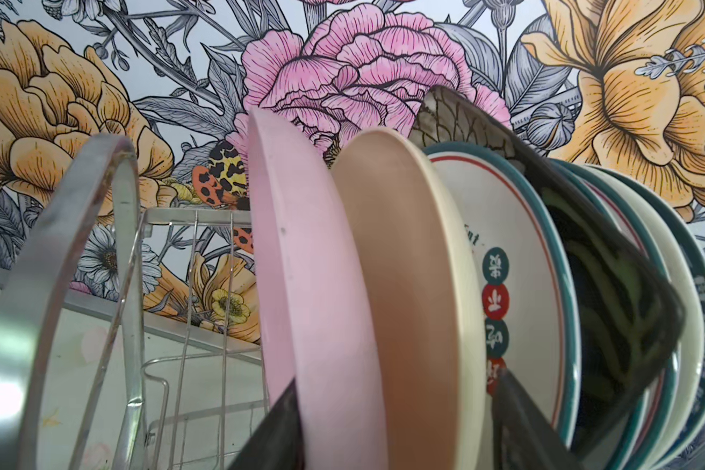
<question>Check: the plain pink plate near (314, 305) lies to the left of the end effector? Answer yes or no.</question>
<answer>yes</answer>
